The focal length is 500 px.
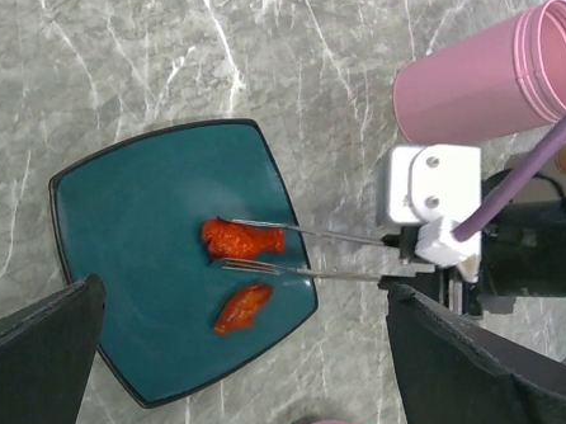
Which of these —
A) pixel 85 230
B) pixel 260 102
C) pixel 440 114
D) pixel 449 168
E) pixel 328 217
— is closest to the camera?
pixel 449 168

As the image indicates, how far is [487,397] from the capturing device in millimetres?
83

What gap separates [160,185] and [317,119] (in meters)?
0.180

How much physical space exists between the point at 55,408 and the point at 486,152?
23.85 inches

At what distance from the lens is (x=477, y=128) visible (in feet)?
1.598

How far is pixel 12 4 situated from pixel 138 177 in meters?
0.141

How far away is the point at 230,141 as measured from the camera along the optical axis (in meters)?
0.389

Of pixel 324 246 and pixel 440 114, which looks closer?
pixel 324 246

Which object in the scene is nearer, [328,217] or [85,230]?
[85,230]

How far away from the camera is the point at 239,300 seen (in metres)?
0.373

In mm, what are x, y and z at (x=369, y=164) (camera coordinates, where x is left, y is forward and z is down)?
(-87, 506, -47)

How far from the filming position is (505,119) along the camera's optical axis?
460mm

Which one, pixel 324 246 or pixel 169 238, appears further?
pixel 324 246

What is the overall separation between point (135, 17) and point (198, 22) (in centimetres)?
5.4

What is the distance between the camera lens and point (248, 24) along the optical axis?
1.439 ft

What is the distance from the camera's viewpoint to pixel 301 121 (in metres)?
0.461

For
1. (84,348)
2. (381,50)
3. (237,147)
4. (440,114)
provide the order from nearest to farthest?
(84,348)
(237,147)
(440,114)
(381,50)

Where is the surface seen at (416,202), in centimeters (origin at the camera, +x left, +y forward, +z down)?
(-6.2, 23.4, -0.4)

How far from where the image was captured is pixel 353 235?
1.576 feet

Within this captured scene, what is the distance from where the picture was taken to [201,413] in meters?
0.373

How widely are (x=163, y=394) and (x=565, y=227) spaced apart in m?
0.269

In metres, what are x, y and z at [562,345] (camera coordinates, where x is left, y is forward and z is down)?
(-0.383, 0.683, 0.184)

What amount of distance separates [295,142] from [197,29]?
0.415 ft
